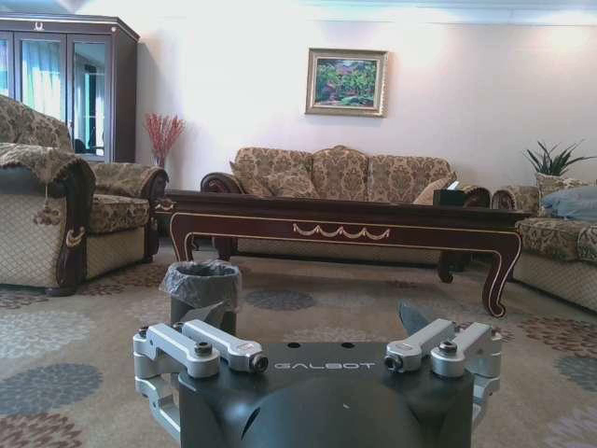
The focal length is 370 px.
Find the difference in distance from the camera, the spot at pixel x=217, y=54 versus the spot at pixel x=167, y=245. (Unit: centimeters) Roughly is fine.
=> 55 cm
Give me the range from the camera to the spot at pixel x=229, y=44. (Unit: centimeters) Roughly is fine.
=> 372 cm
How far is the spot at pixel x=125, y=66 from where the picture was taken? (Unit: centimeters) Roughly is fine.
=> 356 cm
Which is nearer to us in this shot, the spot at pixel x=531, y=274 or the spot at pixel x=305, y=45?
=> the spot at pixel x=531, y=274
